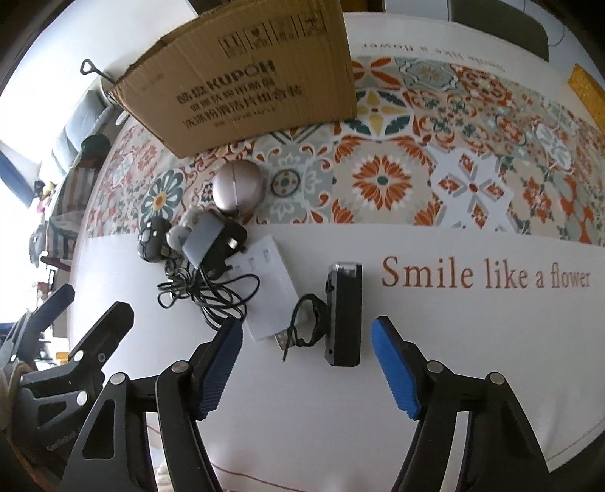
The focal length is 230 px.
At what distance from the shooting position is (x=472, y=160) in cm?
17.5

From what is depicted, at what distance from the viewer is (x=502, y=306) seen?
142mm

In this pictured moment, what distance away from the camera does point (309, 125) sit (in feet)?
0.75

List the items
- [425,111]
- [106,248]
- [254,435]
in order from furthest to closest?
1. [106,248]
2. [425,111]
3. [254,435]

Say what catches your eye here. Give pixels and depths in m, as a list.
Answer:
- white card (267, 288): 0.178 m
- looped strap (306, 322): 0.178 m
- black bar (343, 314): 0.149 m

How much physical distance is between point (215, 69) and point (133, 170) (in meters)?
0.29

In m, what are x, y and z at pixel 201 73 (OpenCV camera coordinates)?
(-0.091, -0.162, 0.138)

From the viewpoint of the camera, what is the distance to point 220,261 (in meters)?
0.19

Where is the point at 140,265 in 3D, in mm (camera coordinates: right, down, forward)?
(-213, 6, 246)

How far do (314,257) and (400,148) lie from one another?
137mm

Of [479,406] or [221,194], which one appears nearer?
[479,406]

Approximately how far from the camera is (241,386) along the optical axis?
181 millimetres

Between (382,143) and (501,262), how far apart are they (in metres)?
0.16

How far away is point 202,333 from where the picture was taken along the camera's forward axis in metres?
0.20

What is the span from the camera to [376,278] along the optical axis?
0.18m

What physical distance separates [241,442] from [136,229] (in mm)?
299

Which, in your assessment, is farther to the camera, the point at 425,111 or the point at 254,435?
the point at 425,111

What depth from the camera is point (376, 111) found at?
0.701ft
